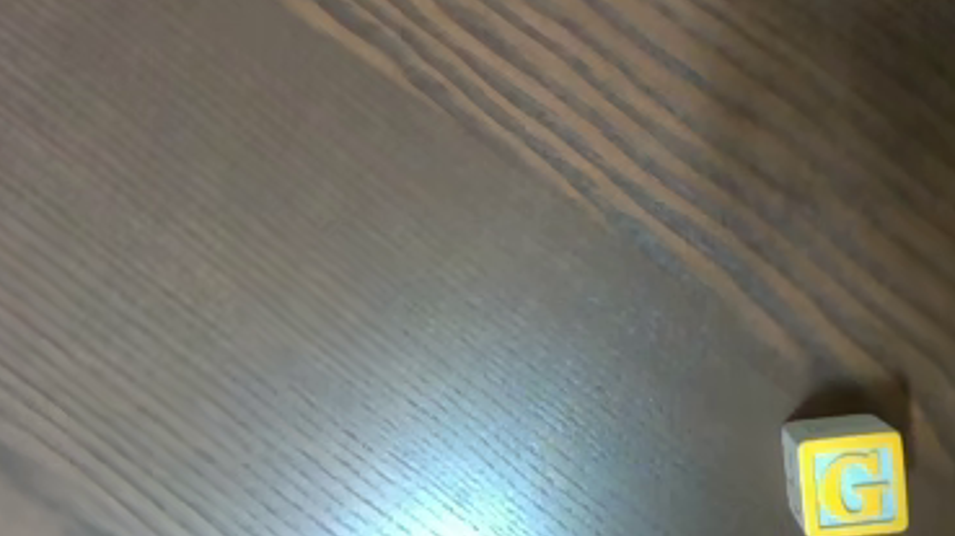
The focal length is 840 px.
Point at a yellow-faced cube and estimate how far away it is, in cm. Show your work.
Pixel: (845, 457)
Edges: (789, 482), (905, 471)
Span in the image = sqrt((905 - 789)^2 + (482 - 471)^2) = 117 px
Physical span: about 3.3 cm
Depth = focal length * physical span / span in the image = 840 * 3.3 / 117 = 23.7 cm
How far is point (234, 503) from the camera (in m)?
0.292
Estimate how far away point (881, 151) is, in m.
0.263
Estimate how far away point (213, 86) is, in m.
0.278
